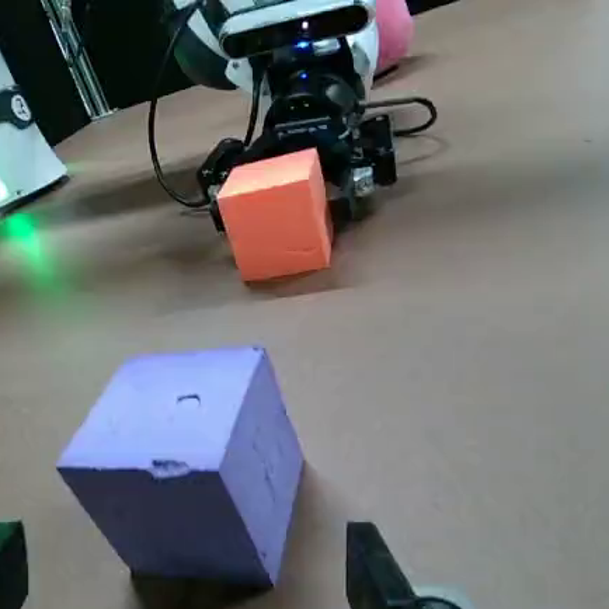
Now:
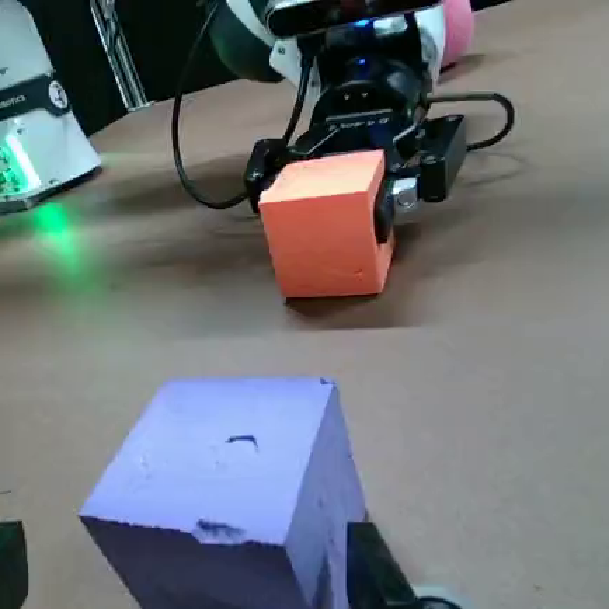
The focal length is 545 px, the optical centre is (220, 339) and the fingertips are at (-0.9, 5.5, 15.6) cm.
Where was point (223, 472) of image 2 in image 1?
[172, 423]
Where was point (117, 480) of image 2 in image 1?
[87, 437]
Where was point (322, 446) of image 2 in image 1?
[253, 399]
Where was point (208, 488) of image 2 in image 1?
[160, 436]
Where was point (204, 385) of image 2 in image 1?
[158, 356]
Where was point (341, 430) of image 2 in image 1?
[273, 387]
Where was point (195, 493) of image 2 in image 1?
[150, 440]
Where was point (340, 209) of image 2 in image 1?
[286, 200]
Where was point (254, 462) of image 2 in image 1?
[197, 414]
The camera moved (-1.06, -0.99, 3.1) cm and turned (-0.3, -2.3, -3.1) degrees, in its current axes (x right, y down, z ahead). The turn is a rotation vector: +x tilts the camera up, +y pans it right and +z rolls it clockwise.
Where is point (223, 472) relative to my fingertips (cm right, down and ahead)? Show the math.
Match in image 1: (172, 423)
Lens distortion: small
With the camera's turn undone = (172, 423) rotated by (0.3, 2.3, 3.1) degrees = (190, 418)
Shift in y = 418 − 472 = -54 px
Pixels from centre = 418 − 339 = 79 px
Depth = (focal length × move down − pixels from centre × move ahead) / shift = (545 × (-0.99) − 79 × 3.1) / (-54) = (-539.55 − 244.9) / (-54) = -784.45 / (-54) = 14.5 cm
Right of the camera = (x − centre x) × depth / focal length = (223 − 220) × 14.5 / 545 = 0.1 cm
Down from the camera = (y − centre y) × depth / focal length = (472 − 339) × 14.5 / 545 = 3.5 cm
Offset = (right, down, depth) − fingertips = (0.1, 3.5, 14.5) − (-0.9, 5.5, 15.6) = (1.0, -2.0, -1.1) cm
If I closed now, would that point be between the fingertips? no
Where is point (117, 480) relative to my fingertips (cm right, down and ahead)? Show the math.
Match in image 1: (87, 437)
Lens distortion: small
With the camera's turn undone = (87, 437) rotated by (0.3, 2.3, 3.1) degrees = (105, 427)
Shift in y = 427 − 480 = -53 px
Pixels from centre = 427 − 339 = 88 px
Depth = (focal length × move down − pixels from centre × move ahead) / shift = (545 × (-0.99) − 88 × 3.1) / (-53) = (-539.55 − 272.8) / (-53) = -812.35 / (-53) = 15.3 cm
Right of the camera = (x − centre x) × depth / focal length = (117 − 220) × 15.3 / 545 = -2.9 cm
Down from the camera = (y − centre y) × depth / focal length = (480 − 339) × 15.3 / 545 = 4.0 cm
Offset = (right, down, depth) − fingertips = (-2.9, 4.0, 15.3) − (-0.9, 5.5, 15.6) = (-2.0, -1.5, -0.3) cm
If I closed now, would that point be between the fingertips? maybe
